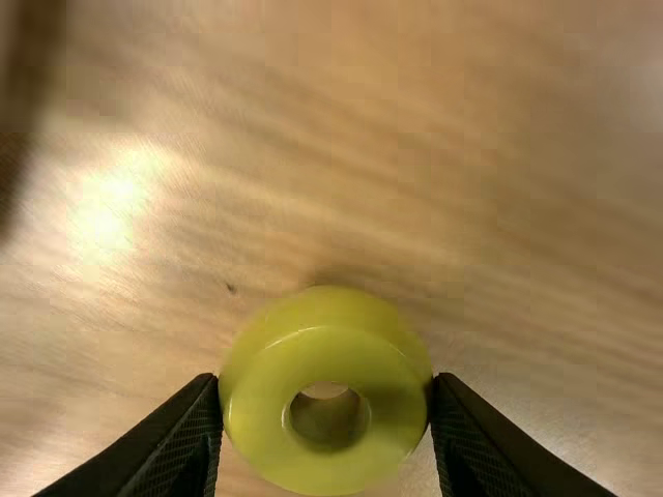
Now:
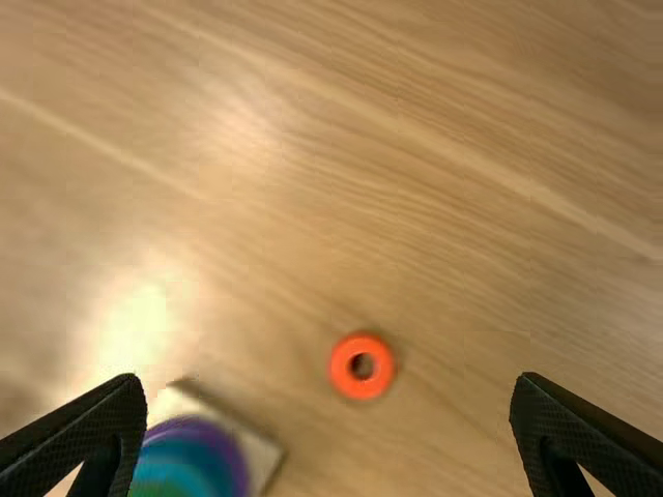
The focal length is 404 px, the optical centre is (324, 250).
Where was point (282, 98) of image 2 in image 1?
out of view
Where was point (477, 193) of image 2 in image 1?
out of view
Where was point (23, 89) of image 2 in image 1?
out of view
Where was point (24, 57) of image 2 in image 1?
out of view
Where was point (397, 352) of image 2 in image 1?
out of view
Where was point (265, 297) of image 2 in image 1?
out of view
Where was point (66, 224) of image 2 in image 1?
out of view
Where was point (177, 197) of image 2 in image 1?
out of view
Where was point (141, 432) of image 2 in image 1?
on the gripper
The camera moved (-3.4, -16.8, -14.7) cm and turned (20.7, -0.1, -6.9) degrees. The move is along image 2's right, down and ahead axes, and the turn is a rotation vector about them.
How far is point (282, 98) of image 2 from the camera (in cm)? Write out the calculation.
Match in image 1: out of view, so can't triangulate
Depth: about 29.1 cm
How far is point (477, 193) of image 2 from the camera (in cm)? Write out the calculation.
Match in image 1: out of view, so can't triangulate
Depth: about 28.6 cm
